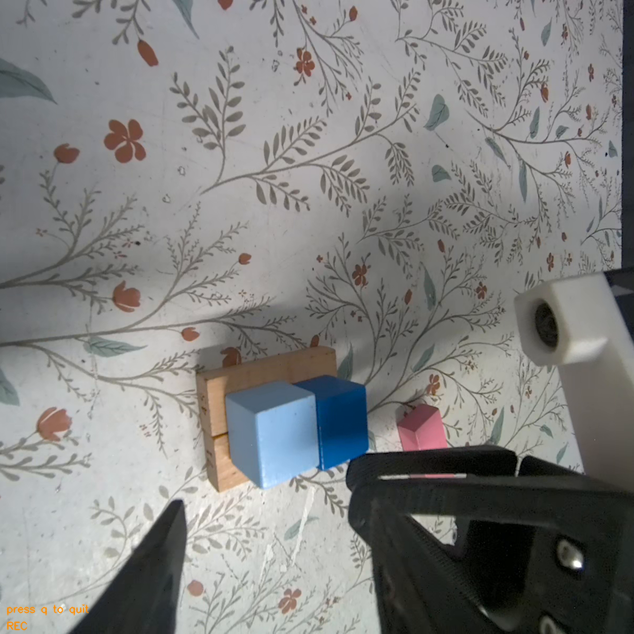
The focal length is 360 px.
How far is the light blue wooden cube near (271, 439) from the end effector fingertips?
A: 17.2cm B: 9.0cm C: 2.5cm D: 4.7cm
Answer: D
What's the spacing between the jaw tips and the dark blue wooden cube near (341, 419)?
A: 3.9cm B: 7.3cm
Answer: B
